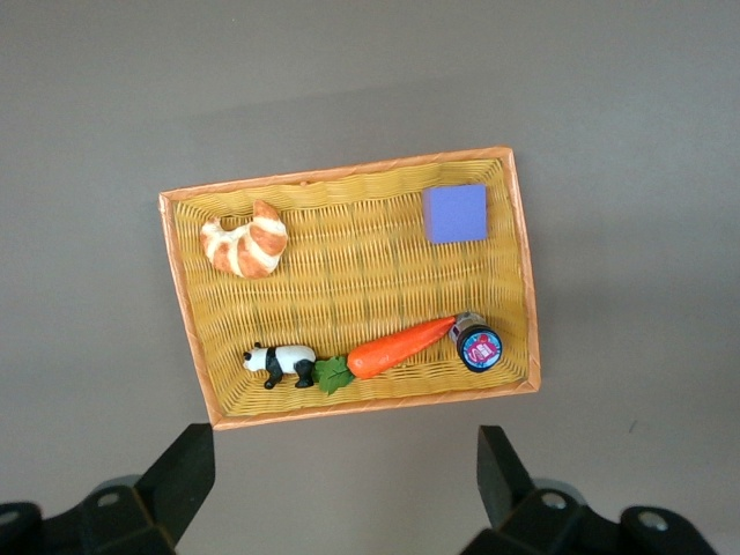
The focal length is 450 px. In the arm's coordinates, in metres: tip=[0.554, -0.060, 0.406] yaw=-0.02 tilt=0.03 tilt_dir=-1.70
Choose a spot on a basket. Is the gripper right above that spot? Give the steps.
Basket: pixel (361, 276)
Going straight down, the gripper lands at: (366, 295)
Offset right in the picture ~ -0.006 m
Offset up in the picture ~ 0.024 m
Picture right, in the arm's axes = (cos(yaw), sin(yaw)) = (cos(-0.02), sin(-0.02)) = (1.000, -0.020)
Picture up, in the arm's axes = (-sin(yaw), cos(yaw)) = (0.020, 1.000)
Move = offset right * picture right + offset up * picture up = -0.006 * (1.000, -0.020) + 0.024 * (0.020, 1.000) = (-0.006, 0.024) m
New position = tip + move = (0.554, -0.060) + (-0.006, 0.024) = (0.548, -0.036) m
Distance to move = sqrt((-0.006)**2 + 0.024**2) = 0.025 m
Lined up (within 0.02 m)? 0.025 >= 0.02, so no
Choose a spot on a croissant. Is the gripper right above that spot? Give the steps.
Croissant: pixel (248, 251)
Going straight down, the gripper lands at: (366, 295)
Offset right in the picture ~ -0.133 m
Offset up in the picture ~ 0.060 m
Picture right, in the arm's axes = (cos(yaw), sin(yaw)) = (cos(-0.02), sin(-0.02)) = (1.000, -0.020)
Picture up, in the arm's axes = (-sin(yaw), cos(yaw)) = (0.020, 1.000)
Move = offset right * picture right + offset up * picture up = -0.133 * (1.000, -0.020) + 0.060 * (0.020, 1.000) = (-0.132, 0.063) m
New position = tip + move = (0.554, -0.060) + (-0.132, 0.063) = (0.422, 0.003) m
Distance to move = sqrt((-0.132)**2 + 0.063**2) = 0.146 m
Lined up (within 0.02 m)? 0.146 >= 0.02, so no
